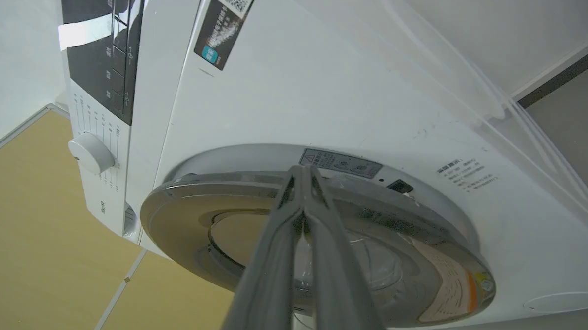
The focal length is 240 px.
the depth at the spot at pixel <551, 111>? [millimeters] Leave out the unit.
595
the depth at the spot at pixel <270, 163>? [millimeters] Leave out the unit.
244
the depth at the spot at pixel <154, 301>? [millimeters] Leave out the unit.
978
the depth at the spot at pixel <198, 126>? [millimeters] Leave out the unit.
255
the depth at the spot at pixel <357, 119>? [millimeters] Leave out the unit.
200
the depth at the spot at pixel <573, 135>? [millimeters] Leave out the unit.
528
